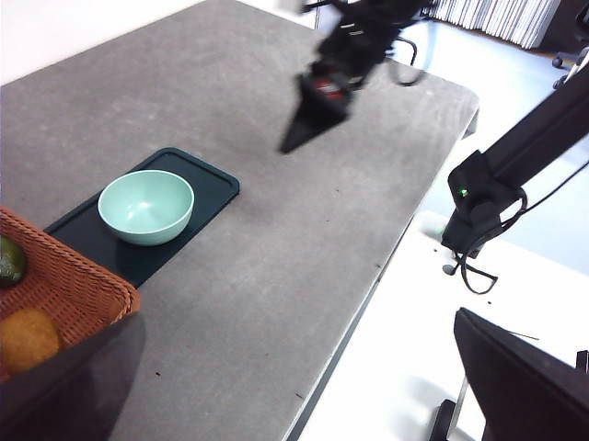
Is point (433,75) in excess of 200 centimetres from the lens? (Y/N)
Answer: N
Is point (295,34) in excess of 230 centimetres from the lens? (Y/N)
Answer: N
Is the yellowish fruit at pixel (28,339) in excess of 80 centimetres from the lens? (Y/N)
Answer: N
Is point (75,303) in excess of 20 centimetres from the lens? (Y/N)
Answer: Y
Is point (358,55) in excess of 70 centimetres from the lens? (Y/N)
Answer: N
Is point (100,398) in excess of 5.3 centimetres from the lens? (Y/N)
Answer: Y
